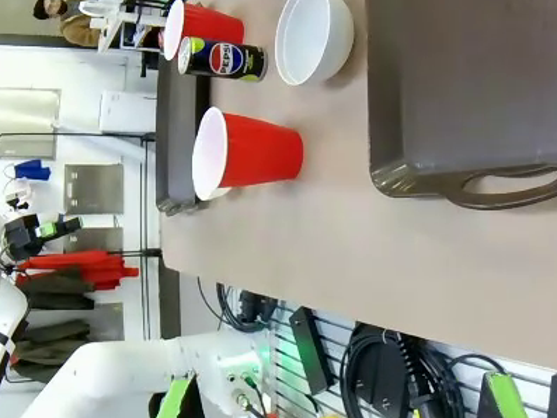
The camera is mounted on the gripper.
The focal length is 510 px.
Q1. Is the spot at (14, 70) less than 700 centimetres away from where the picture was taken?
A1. Yes

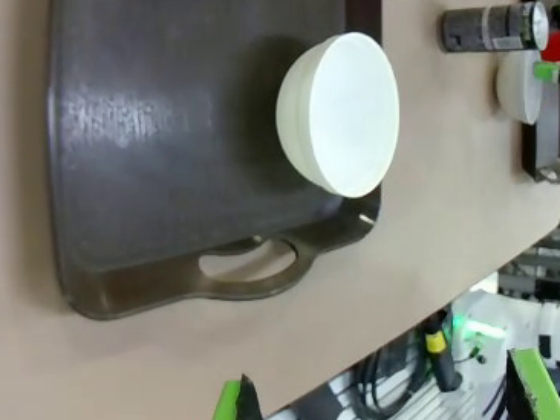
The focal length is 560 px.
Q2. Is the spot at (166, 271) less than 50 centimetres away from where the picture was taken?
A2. Yes

